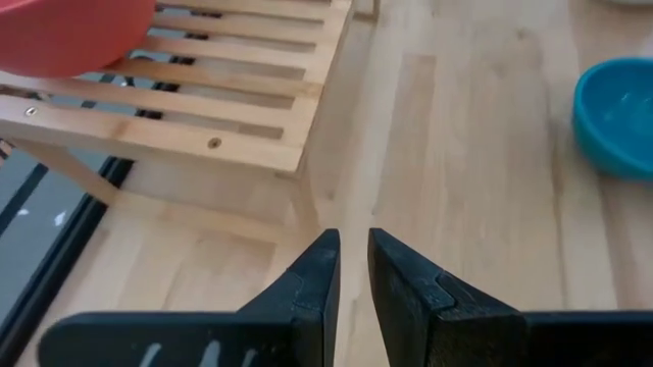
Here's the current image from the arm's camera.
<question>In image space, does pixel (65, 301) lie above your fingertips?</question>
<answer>no</answer>
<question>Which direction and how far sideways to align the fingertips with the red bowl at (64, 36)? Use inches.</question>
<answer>6.1 in left</answer>
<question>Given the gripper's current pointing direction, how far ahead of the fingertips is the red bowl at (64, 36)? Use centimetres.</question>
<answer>9.9 cm</answer>
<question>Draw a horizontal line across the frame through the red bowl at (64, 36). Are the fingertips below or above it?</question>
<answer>below</answer>
